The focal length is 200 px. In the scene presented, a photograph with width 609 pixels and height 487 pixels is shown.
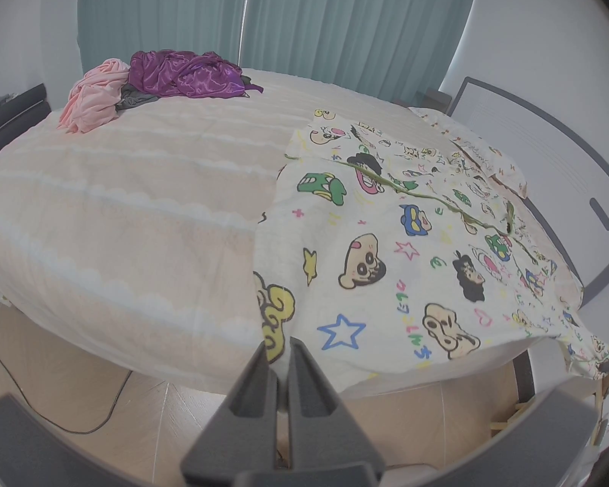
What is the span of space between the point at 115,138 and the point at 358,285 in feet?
1.19

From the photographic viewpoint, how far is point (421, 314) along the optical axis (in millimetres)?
122

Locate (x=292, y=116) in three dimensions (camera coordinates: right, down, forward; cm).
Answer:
(-1.9, -25.6, 35.2)

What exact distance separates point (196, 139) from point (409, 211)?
277 millimetres

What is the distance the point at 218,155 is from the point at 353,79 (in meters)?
1.65

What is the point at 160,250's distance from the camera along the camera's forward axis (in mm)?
113

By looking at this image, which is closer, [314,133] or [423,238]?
[423,238]

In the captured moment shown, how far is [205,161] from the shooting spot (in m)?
0.19

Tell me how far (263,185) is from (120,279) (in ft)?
0.47

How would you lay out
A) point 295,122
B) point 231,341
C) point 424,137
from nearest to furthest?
point 231,341, point 295,122, point 424,137

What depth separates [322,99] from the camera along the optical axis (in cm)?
55.5

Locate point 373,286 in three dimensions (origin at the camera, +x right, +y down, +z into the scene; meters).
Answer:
(0.046, 0.028, 0.127)

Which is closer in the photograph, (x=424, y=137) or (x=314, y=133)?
(x=314, y=133)

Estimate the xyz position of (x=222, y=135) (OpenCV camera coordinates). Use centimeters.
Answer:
(-11.1, -15.1, 23.7)

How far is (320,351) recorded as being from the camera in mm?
93

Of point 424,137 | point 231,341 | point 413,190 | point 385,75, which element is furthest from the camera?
point 385,75

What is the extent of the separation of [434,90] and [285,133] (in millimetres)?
1852

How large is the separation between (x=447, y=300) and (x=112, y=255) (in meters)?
0.25

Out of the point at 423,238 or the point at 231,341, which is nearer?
the point at 231,341

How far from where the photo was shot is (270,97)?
17.23 inches

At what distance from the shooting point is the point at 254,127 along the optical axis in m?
0.28

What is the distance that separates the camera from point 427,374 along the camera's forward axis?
0.341 feet

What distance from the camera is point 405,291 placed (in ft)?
0.43
